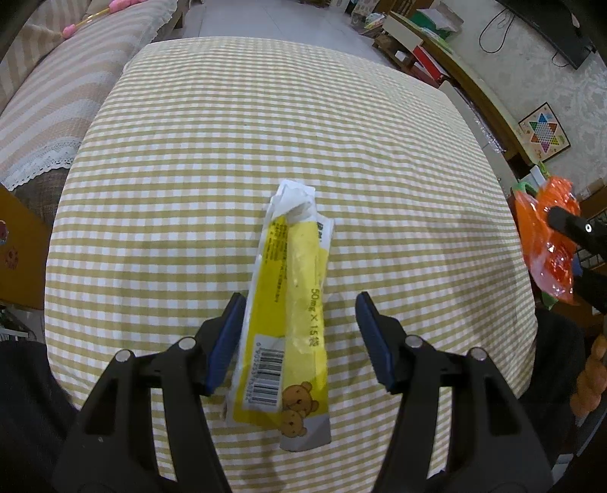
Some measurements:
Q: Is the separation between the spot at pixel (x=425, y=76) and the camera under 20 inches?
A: no
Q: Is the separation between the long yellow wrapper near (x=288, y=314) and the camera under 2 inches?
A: no
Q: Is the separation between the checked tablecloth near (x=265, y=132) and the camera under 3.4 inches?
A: no
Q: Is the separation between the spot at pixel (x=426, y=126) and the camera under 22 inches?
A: yes
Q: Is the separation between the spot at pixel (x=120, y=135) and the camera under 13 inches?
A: yes
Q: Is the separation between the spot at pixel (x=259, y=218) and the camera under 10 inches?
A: yes
